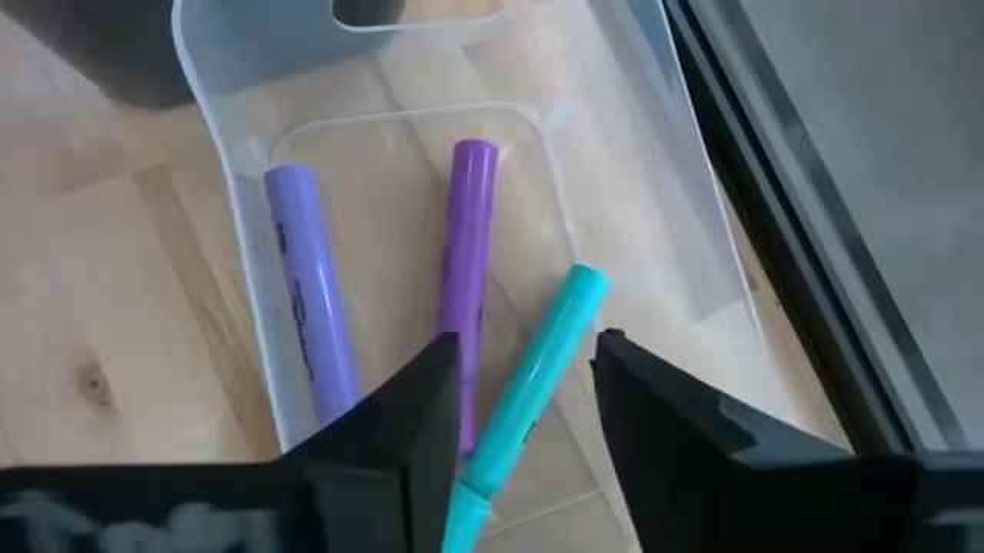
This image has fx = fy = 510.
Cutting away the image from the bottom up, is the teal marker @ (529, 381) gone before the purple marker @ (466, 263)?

Yes.

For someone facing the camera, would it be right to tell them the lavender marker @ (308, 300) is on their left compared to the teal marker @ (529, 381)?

No.

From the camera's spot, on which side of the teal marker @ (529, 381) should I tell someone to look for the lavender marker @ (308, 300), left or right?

Left.

